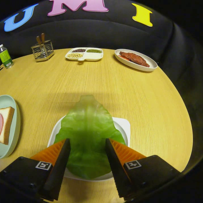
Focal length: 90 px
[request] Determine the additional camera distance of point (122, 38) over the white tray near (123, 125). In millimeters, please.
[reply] 300 millimetres
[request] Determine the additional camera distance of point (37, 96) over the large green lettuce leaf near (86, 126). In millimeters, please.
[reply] 59 millimetres
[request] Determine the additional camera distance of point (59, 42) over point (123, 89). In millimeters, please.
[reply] 195 millimetres
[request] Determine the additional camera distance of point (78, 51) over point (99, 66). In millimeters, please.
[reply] 67 millimetres
